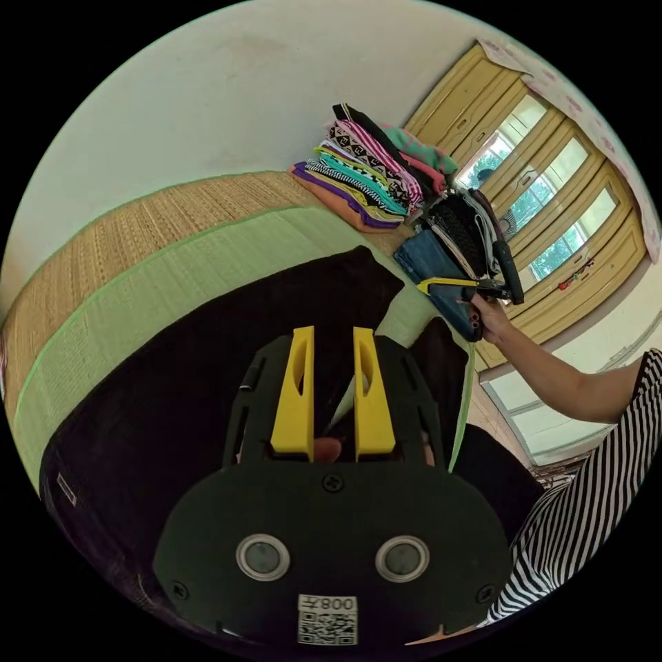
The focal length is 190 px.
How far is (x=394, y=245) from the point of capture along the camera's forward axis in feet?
2.423

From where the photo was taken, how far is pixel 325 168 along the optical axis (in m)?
0.586

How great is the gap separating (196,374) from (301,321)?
0.607ft

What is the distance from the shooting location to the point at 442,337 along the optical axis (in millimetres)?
506

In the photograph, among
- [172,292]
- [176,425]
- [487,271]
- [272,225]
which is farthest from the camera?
[487,271]

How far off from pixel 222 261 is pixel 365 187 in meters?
0.561

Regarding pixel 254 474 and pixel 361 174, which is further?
pixel 361 174

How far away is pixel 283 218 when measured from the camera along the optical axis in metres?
0.488

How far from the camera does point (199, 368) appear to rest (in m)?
0.216

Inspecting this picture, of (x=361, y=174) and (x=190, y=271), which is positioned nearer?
(x=190, y=271)

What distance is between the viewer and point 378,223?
656 millimetres

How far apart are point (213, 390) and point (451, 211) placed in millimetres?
1276

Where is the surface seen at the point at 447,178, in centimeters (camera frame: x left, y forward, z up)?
(-60.8, 72.3, 86.0)

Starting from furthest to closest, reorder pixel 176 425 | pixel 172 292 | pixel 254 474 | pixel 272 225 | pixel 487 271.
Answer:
pixel 487 271 > pixel 272 225 > pixel 172 292 > pixel 176 425 > pixel 254 474

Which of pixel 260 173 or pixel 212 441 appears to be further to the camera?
pixel 260 173

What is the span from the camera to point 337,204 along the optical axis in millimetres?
630

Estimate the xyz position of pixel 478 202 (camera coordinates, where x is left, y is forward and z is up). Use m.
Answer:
(-0.765, 0.704, 0.720)

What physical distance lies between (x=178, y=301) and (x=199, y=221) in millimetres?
255

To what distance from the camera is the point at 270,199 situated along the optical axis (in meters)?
0.527

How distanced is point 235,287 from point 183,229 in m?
0.232

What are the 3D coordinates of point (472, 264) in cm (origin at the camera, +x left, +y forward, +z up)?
(-79.2, 90.4, 42.3)

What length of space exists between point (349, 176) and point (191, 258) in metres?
0.614

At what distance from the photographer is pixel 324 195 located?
2.107ft
